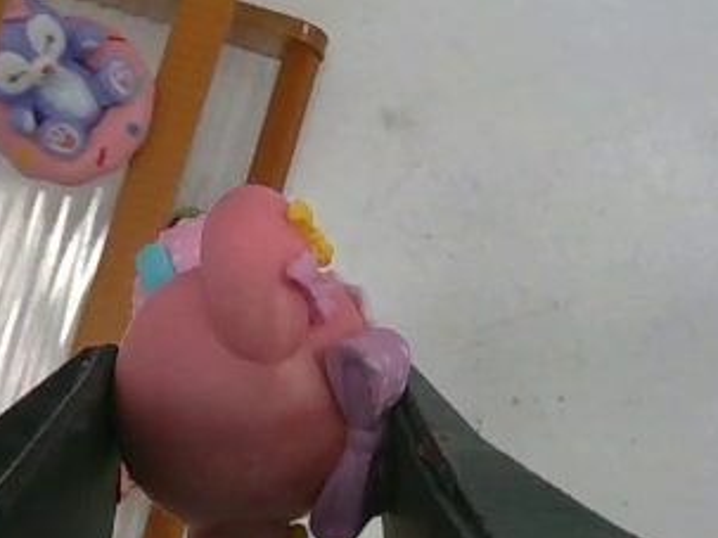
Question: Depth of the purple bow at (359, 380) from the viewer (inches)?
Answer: 5.0

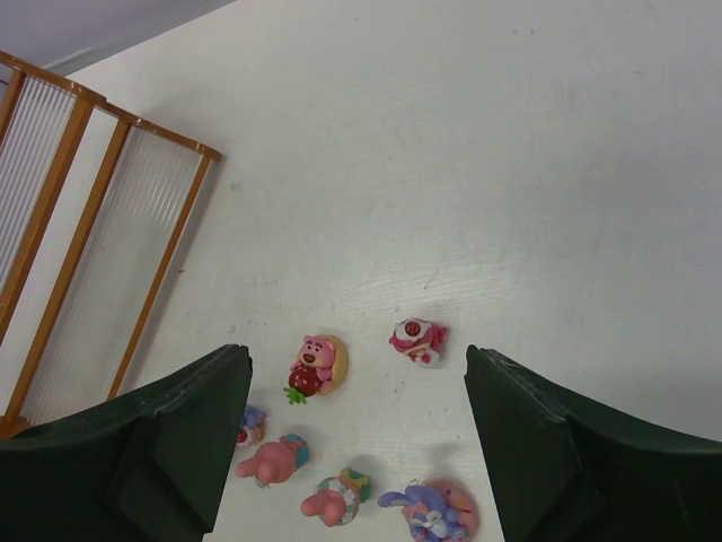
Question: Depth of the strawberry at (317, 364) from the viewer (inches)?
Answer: 17.3

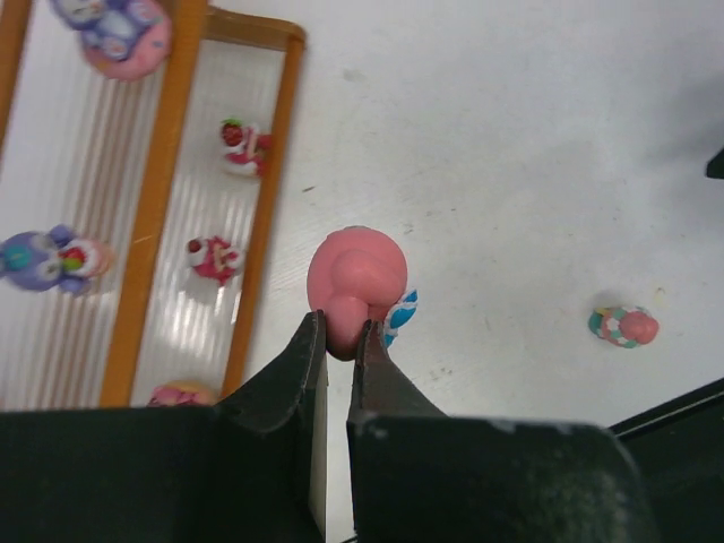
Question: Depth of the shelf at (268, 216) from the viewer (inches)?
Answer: 17.5

